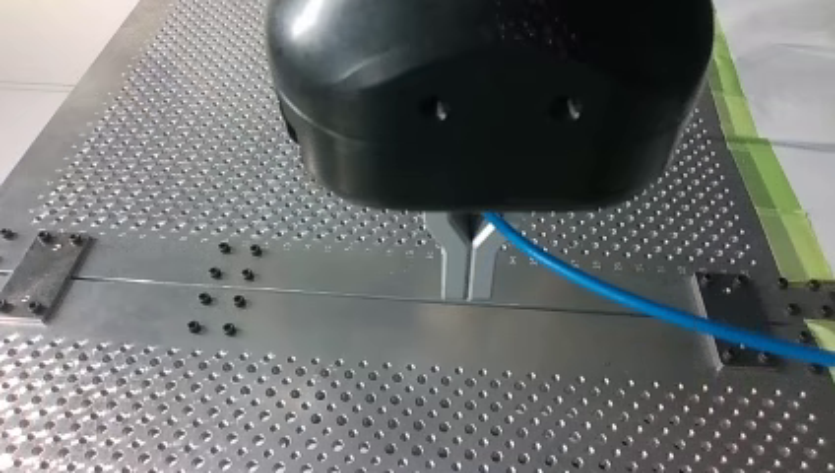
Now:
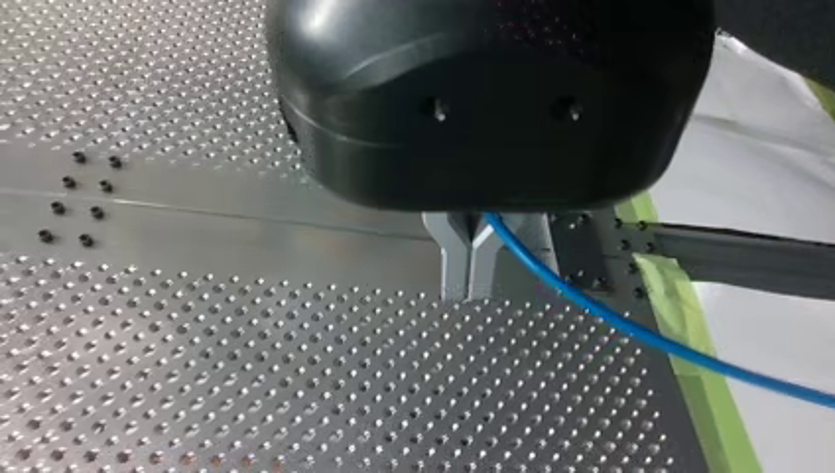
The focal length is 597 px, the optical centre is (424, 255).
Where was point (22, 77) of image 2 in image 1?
[177, 175]
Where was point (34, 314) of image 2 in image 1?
[183, 405]
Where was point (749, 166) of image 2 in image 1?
out of view
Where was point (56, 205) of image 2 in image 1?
[203, 296]
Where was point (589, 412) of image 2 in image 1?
out of view
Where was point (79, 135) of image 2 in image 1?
[224, 226]
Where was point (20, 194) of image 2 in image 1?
[174, 286]
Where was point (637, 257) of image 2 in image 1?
[810, 323]
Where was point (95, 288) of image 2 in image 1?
[237, 377]
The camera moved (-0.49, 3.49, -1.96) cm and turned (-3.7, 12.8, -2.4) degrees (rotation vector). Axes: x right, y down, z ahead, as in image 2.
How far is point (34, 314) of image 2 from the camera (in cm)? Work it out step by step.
Same point in image 1: (183, 405)
Lens distortion: small
With the camera's turn undone = (183, 405) rotated by (3.7, -12.8, 2.4) degrees = (8, 367)
Disparity in y = 367 - 314 = 53 px
Pixels from centre = 367 - 255 = 112 px
Depth = (focal length × move down - pixels from centre × move ahead) / disparity = (597 × 3.49 - 112 × (-1.96)) / 53 = (2083.53 - (-219.52)) / 53 = 2303.05 / 53 = 43.5 cm
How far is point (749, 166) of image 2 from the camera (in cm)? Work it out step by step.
Same point in image 1: out of view, so can't triangulate
Depth ≈ 76.9 cm
